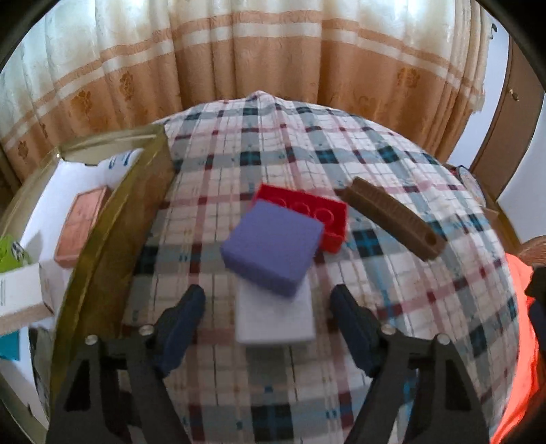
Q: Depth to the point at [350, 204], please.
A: 6.4 in
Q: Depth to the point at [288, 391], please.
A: 3.5 in
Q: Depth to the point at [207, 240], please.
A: 5.7 in
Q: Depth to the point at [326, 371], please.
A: 3.7 in
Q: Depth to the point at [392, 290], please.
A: 4.7 in
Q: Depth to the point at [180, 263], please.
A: 5.3 in
